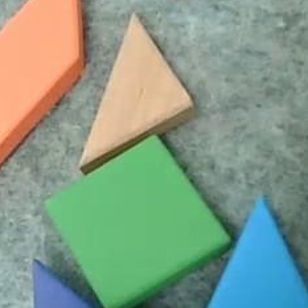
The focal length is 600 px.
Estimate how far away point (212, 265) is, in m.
0.155
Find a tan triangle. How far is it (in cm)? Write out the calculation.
Pixel: (136, 94)
Opposite edges: (105, 91), (187, 121)
Size in pixels = √((187 − 105)² + (121 − 91)²) = 87 px
Physical size ≈ 2.4 cm
Distance from the camera = focal length × physical size / size in pixels = 600 × 2.4 / 87 = 16.6 cm
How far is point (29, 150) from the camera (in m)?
0.171
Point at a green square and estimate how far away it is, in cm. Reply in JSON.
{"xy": [136, 222], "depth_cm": 15.0}
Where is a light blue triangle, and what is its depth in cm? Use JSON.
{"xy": [251, 293], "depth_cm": 13.7}
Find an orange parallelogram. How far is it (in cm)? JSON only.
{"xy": [21, 69], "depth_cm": 17.2}
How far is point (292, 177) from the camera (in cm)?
16.0
